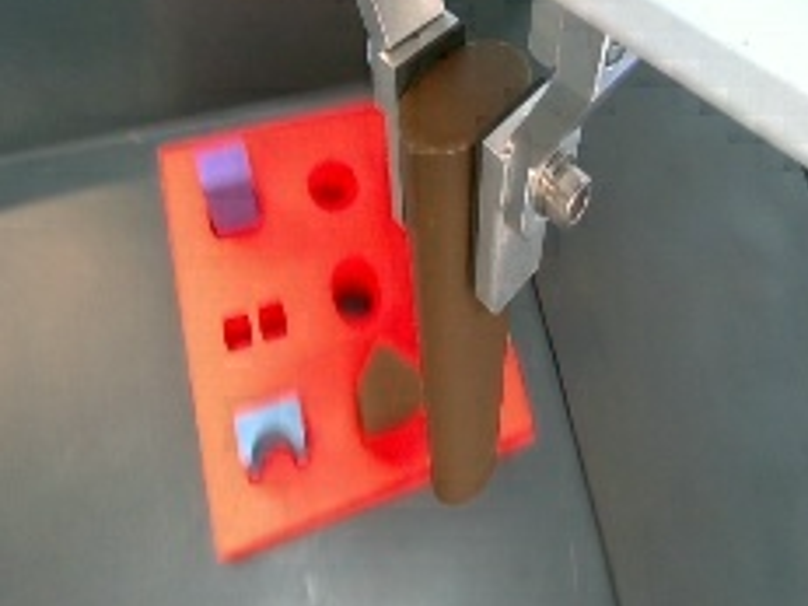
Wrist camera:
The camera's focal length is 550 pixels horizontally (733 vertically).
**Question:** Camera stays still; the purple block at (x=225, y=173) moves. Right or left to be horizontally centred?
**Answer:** Right

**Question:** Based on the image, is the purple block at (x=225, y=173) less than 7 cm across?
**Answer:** Yes

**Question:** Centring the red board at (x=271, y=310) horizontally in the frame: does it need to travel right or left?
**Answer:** Right

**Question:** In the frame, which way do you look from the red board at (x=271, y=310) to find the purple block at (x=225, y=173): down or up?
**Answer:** Up

